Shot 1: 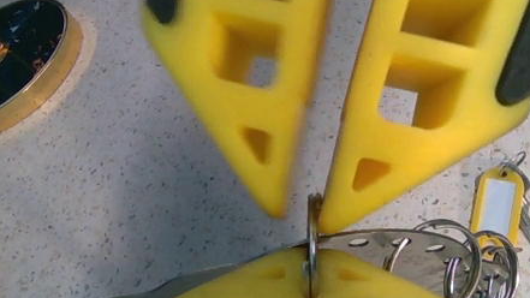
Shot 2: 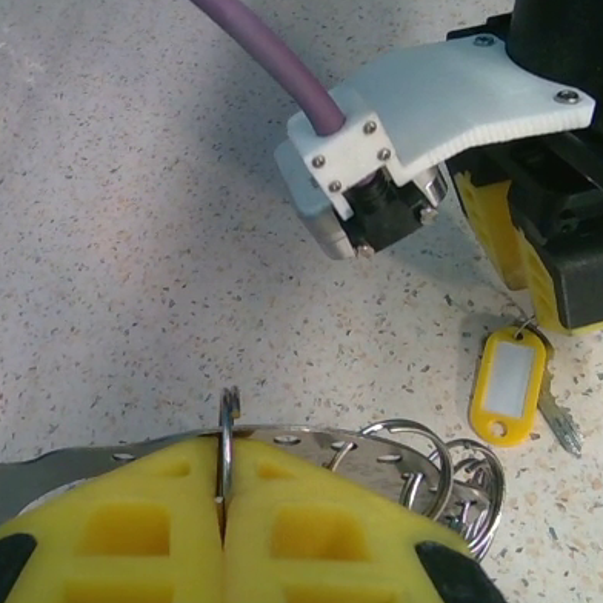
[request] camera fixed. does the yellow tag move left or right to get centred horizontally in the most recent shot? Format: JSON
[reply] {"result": "left"}
